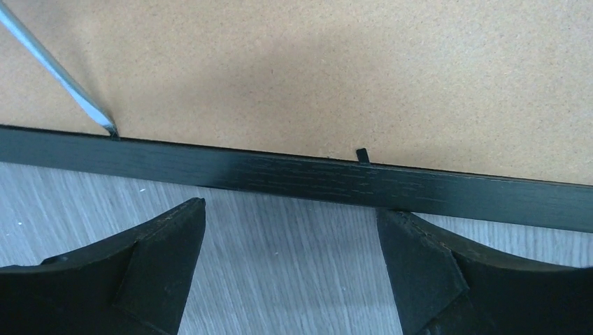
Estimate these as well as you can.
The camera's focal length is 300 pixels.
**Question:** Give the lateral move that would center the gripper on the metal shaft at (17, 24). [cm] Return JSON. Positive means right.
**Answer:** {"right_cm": -13.2}

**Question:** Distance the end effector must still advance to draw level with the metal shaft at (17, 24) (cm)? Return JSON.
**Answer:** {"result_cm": 6.5}

